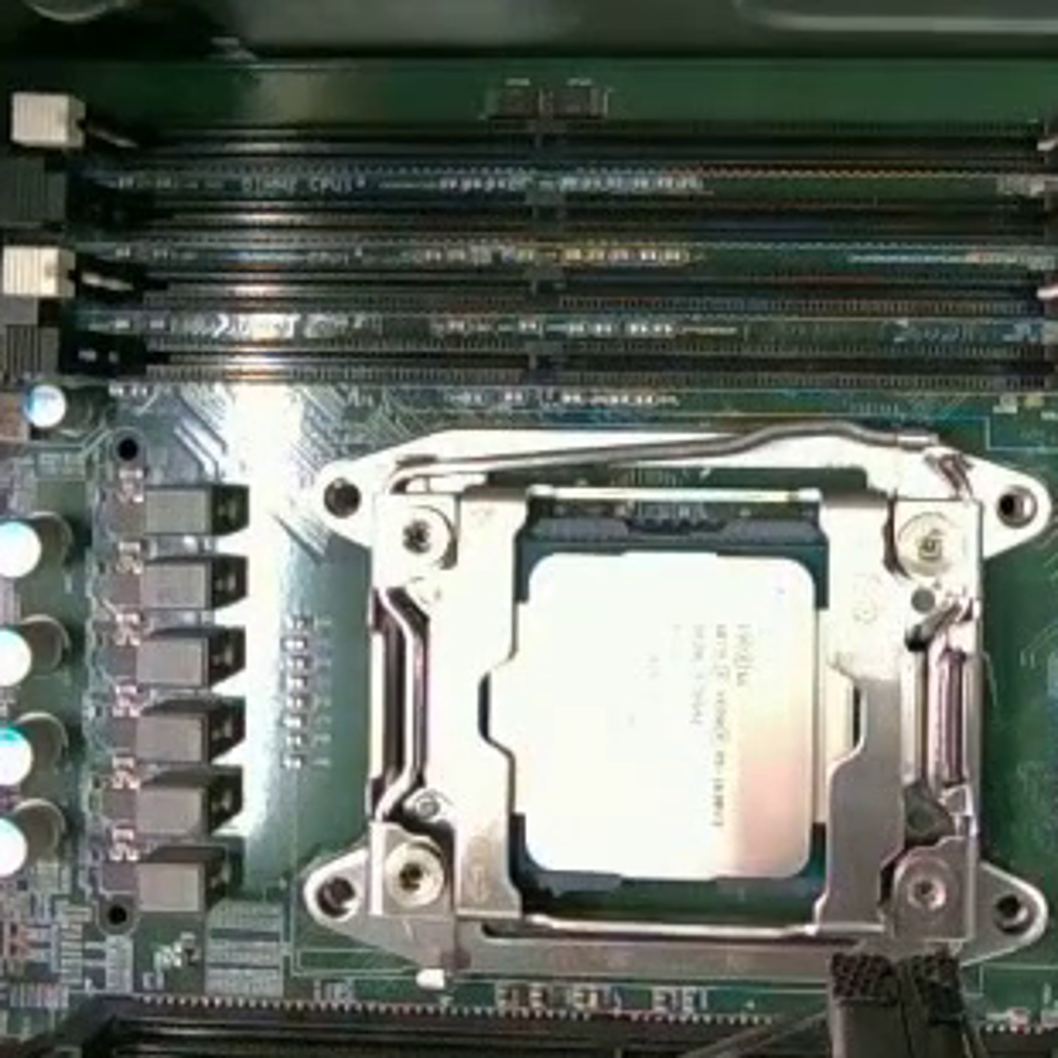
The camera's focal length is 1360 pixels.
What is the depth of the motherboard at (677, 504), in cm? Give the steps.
Physical size ≈ 13.6 cm
Edges: (676, 1047), (678, 61)
Size in pixels = √((678 − 676)² + (1047 − 61)²) = 986 px
Distance from the camera = focal length × physical size / size in pixels = 1360 × 13.6 / 986 = 18.8 cm
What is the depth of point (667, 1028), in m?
0.185
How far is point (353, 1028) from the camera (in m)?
0.188
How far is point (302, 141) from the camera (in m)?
0.193
